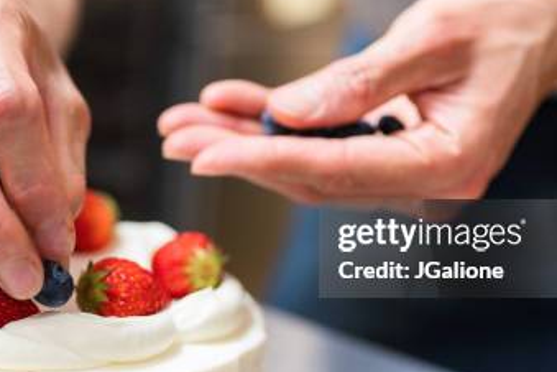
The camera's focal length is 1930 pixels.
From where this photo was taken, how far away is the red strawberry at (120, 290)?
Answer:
59.5 cm.
